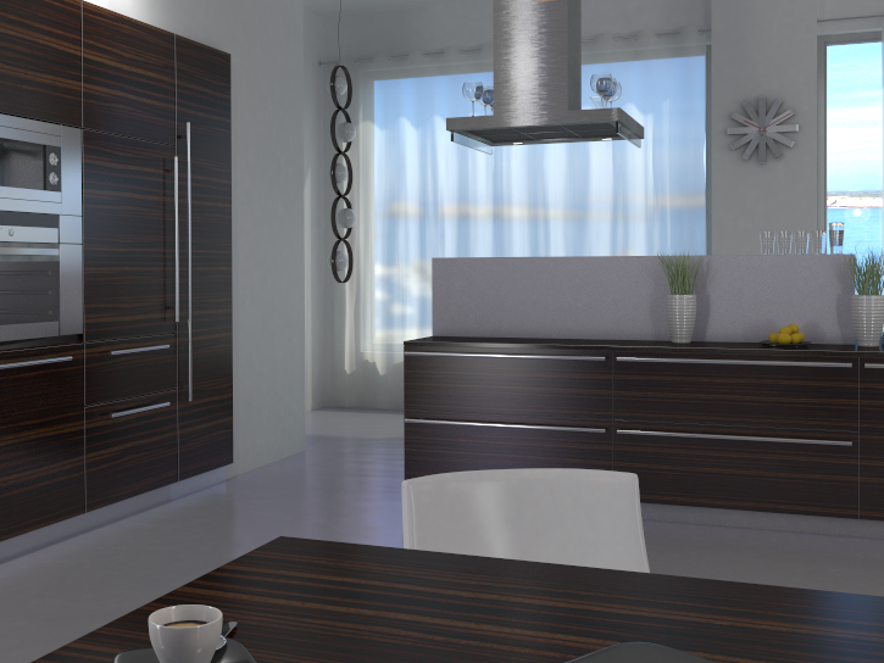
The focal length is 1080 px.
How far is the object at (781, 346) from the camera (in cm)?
525.2
